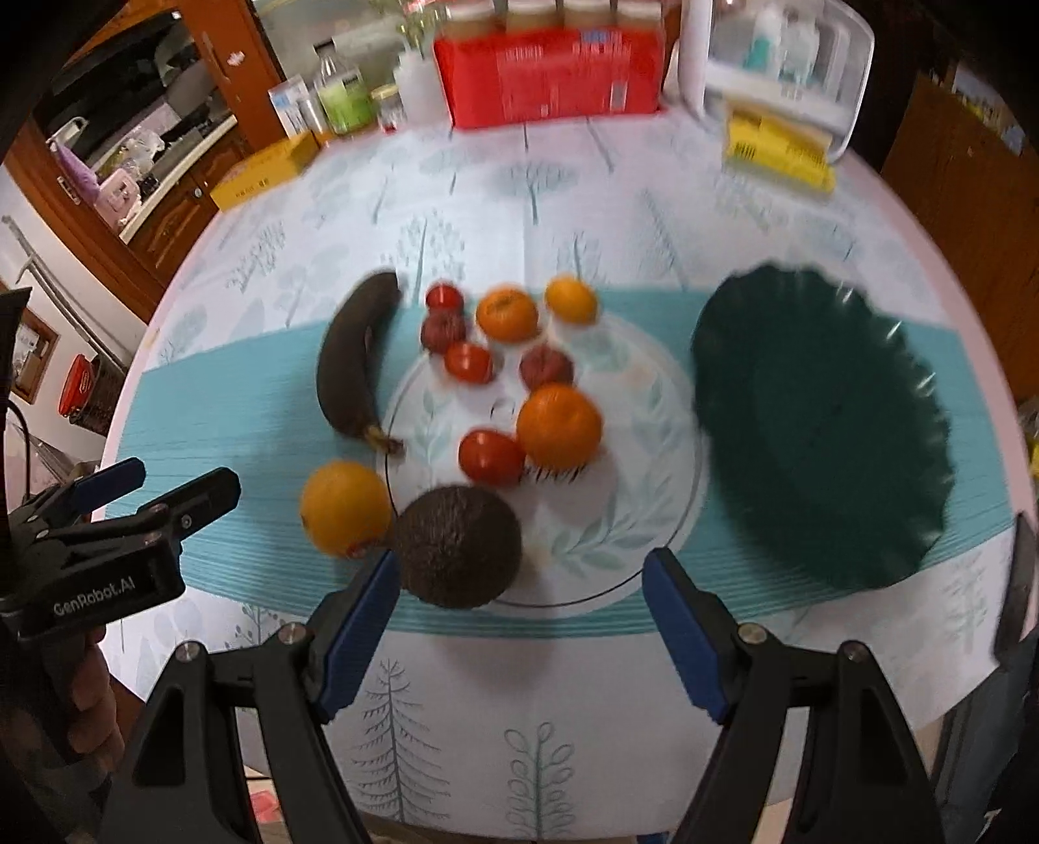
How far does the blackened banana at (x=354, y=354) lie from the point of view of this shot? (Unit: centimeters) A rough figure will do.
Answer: 24 cm
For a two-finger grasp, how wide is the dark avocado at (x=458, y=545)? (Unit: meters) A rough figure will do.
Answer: 0.06 m
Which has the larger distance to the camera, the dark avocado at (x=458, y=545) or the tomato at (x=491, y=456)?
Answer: The tomato
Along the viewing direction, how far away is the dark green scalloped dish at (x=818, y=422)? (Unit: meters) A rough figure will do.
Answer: 0.21 m
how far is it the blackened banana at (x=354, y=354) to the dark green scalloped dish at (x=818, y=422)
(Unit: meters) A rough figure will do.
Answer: 0.31 m
